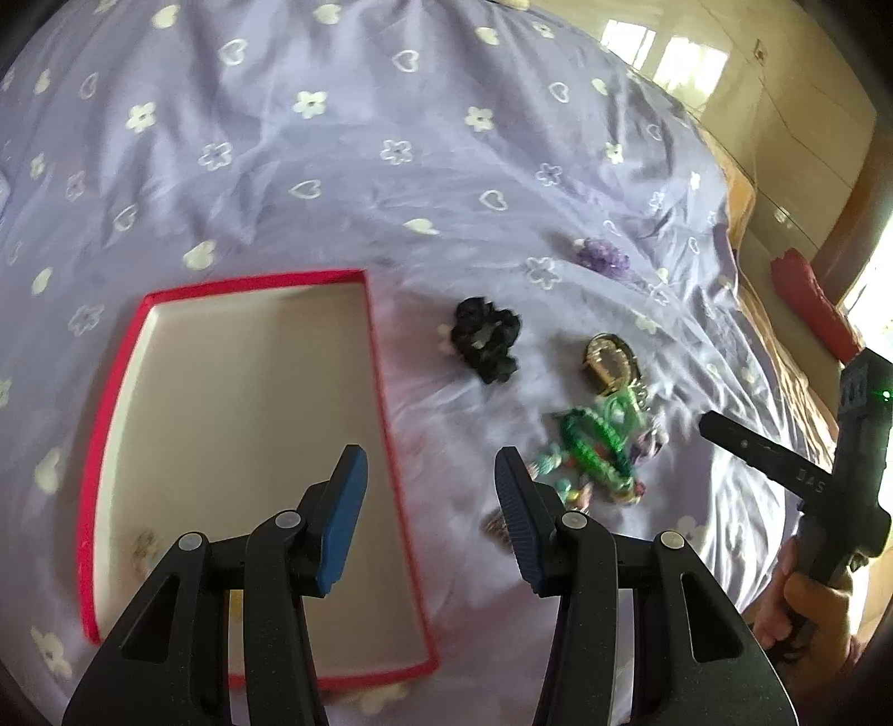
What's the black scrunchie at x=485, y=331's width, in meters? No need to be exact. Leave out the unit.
0.05
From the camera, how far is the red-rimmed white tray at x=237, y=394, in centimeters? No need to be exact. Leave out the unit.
22
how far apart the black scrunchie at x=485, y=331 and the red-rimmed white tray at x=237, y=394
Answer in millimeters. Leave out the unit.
193
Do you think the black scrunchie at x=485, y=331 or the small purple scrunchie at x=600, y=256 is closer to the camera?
black scrunchie
